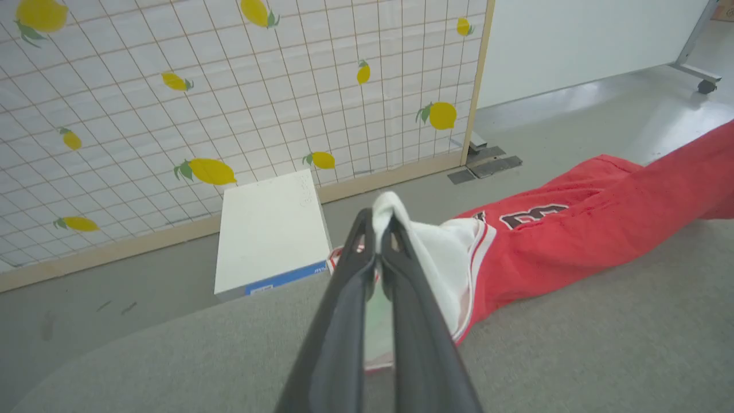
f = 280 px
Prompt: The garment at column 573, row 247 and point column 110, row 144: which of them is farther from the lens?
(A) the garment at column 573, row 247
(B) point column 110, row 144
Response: B

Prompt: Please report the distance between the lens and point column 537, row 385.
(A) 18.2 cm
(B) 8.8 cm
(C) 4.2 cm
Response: A

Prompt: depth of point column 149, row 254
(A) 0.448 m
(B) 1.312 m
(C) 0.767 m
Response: C

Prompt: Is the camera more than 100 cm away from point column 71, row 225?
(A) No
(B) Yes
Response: A

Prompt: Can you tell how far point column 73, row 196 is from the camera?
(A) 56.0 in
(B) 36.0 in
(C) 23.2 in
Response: C

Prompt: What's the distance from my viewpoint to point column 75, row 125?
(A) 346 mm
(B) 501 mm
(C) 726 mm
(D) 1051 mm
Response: B

